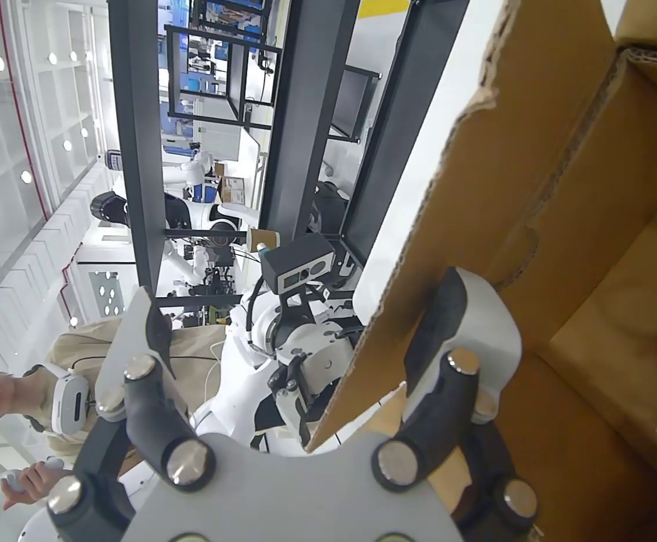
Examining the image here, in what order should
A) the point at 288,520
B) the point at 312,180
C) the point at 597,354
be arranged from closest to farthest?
the point at 288,520
the point at 597,354
the point at 312,180

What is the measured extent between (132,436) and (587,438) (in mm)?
308

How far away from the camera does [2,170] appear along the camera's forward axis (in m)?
3.075

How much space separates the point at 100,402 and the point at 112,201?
5.351 feet

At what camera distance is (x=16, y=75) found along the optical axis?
2798 millimetres

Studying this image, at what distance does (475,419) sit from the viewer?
0.079 meters

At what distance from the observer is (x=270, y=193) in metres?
0.838

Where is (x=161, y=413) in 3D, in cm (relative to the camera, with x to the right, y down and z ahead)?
(-4.0, 3.5, 6.5)

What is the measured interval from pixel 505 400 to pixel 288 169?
1.989 feet

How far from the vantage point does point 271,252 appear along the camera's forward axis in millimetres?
255

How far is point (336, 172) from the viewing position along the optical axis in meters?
1.829

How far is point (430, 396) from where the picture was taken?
71 mm

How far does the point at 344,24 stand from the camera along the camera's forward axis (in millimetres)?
412

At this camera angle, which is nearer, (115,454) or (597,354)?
(115,454)

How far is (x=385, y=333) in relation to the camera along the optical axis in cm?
12.0

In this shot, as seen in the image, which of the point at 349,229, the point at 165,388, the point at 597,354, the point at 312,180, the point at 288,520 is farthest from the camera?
the point at 349,229

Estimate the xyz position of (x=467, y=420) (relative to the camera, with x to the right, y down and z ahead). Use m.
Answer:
(0.033, 0.036, 0.069)

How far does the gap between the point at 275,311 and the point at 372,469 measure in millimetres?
266

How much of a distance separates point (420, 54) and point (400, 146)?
0.244m

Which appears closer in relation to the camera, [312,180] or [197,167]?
[312,180]

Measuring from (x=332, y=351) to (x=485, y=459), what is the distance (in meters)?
0.198

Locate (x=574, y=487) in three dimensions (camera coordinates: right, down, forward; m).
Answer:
(0.168, 0.147, 0.192)

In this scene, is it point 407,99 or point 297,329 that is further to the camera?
point 407,99
